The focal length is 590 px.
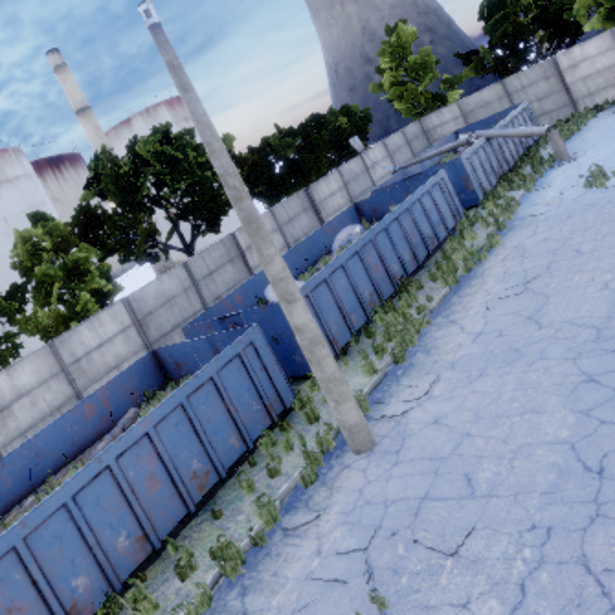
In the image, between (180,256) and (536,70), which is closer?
(536,70)

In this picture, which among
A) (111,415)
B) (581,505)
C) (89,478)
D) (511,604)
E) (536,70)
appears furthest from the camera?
(536,70)

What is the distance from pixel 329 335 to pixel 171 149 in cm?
1292

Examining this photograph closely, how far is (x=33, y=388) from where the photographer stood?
1645cm

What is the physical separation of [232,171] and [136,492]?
6.09m

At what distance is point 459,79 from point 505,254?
85.9ft

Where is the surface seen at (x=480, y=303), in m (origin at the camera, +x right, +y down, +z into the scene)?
(4.23, -0.18, 15.71)

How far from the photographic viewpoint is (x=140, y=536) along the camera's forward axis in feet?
35.1

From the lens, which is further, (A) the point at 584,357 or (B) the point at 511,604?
(A) the point at 584,357

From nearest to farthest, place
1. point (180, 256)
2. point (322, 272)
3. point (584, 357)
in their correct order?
point (584, 357) < point (322, 272) < point (180, 256)

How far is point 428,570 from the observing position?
814 centimetres

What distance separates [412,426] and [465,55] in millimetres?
35842

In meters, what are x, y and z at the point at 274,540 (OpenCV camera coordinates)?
(-0.62, 3.79, 10.10)

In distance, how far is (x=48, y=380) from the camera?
16826 mm

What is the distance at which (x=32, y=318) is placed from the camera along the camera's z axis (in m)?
22.9

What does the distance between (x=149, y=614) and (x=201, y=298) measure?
13389mm

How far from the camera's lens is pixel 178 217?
1039 inches

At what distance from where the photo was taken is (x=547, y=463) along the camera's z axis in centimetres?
915

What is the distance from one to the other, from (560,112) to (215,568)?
111ft

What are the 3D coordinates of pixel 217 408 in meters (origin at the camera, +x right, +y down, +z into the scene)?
(-1.99, 2.11, 12.61)

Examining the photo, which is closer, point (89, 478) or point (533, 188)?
point (89, 478)

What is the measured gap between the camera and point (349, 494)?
10.4 m

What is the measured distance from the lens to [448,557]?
325 inches
